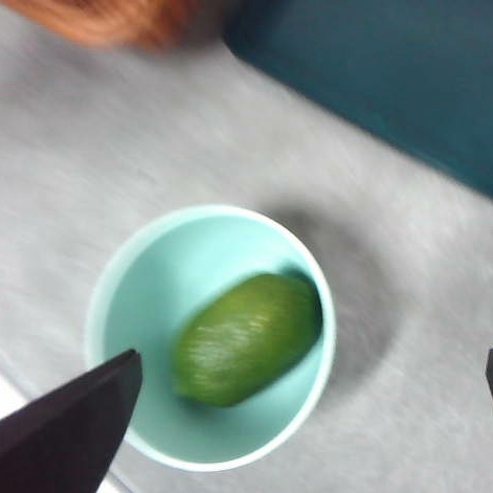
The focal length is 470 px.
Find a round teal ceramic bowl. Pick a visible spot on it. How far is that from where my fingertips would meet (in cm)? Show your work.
Where the fingertips would meet: at (317, 362), depth ≈ 12.3 cm
Round teal ceramic bowl: at (199, 250), depth ≈ 25.9 cm
Forward = object depth - fingertip depth = 25.9 - 12.3 = 13.6 cm
Right of the fingertips ≈ -6.4 cm
Down from the fingertips ≈ -2.9 cm
Straight-line distance = √(forward² + right² + down²) = √(13.6² + (-6.4)² + (-2.9)²) = 15.3 cm
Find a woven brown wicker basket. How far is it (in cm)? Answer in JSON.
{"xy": [97, 23], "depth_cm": 26.5}
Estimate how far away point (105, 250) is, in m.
0.30
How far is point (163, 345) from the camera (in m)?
0.26
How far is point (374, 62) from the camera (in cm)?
28.4
